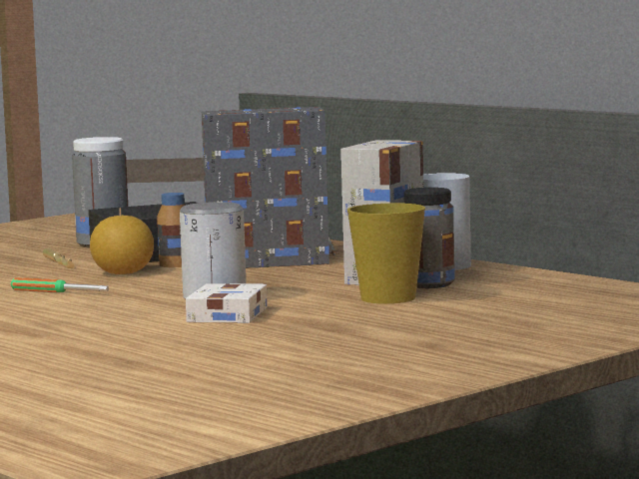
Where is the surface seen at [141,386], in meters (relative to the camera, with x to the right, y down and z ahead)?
(-0.166, 0.137, 1.648)

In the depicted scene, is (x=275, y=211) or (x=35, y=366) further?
(x=275, y=211)

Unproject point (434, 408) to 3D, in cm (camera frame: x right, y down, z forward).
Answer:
(10.2, 14.9, 156.0)

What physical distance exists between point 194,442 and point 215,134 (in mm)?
847

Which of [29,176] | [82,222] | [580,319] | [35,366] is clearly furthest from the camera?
[29,176]

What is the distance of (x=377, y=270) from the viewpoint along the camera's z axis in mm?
2000

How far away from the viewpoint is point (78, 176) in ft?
8.07

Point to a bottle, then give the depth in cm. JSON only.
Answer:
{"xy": [170, 230], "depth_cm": 228.6}

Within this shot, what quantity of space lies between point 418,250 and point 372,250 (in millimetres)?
57

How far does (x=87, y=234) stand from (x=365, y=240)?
60.0cm

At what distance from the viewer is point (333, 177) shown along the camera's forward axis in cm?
290.0

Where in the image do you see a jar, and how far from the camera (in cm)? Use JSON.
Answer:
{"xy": [434, 237], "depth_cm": 207.9}

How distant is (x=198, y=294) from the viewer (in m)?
1.95

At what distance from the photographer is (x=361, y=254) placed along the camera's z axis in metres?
2.01

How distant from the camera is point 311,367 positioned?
5.592ft

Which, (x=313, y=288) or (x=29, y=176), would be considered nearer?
(x=313, y=288)

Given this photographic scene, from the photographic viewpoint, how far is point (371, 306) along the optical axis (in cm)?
199.5

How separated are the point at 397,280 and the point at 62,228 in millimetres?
826

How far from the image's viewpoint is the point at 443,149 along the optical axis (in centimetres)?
270.7
